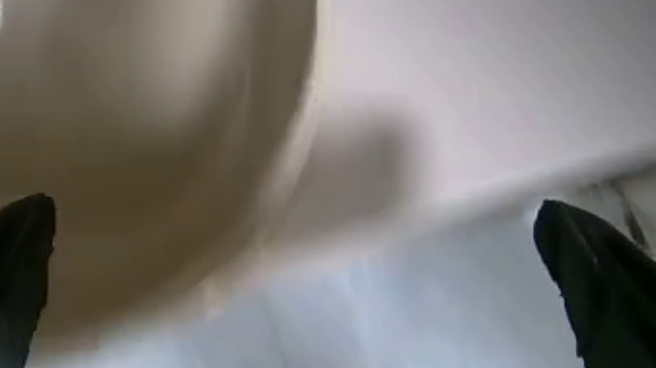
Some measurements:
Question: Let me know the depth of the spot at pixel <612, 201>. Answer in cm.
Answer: 58.0 centimeters

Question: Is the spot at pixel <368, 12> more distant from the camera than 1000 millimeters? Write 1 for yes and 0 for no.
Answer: 0

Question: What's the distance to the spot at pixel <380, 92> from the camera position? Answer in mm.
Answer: 487 millimeters

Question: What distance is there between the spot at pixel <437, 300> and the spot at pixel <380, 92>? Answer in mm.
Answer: 228 millimeters

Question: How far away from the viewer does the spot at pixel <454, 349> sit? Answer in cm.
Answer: 60.7 centimeters

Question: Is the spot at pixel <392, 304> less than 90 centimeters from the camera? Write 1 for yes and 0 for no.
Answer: 1

